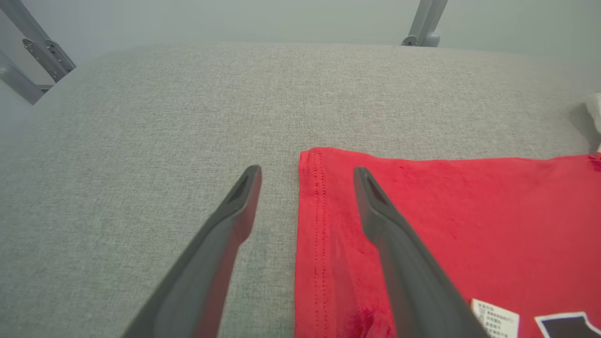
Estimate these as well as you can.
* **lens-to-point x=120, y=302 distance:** 13.5 cm
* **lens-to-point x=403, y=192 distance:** 17.1 cm
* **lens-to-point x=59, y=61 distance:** 61.7 cm
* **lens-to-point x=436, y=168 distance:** 18.1 cm
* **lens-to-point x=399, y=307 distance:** 6.3 cm
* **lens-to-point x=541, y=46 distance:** 60.1 cm
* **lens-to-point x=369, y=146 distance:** 19.6 cm
